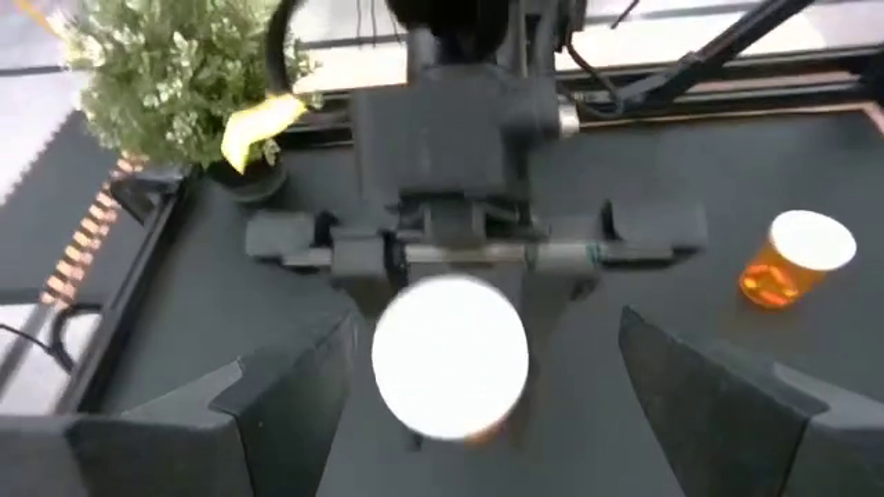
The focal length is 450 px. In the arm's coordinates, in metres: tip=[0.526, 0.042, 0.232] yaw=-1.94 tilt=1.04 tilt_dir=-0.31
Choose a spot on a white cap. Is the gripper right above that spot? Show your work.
White cap: pixel (449, 347)
Spot straight below the gripper: (490, 370)
Gap right in the image ≈ -0.012 m
Gap up in the image ≈ 0.008 m
Image right, in the arm's axes = (cos(yaw), sin(yaw)) = (cos(-1.94), sin(-1.94)) = (-0.361, -0.933)
Image up, in the arm's axes = (-sin(yaw), cos(yaw)) = (0.933, -0.361)
Move = gap right × image right + gap up × image up = -0.012 × (-0.361, -0.933) + 0.008 × (0.933, -0.361) = (0.012, 0.008) m
Goal = tip + move = (0.526, 0.042) + (0.012, 0.008) = (0.538, 0.050) m
Length of the move = √(0.012² + 0.008²) = 0.014 m
Lined up (within 0.02 m)? 0.014 < 0.02, so yes
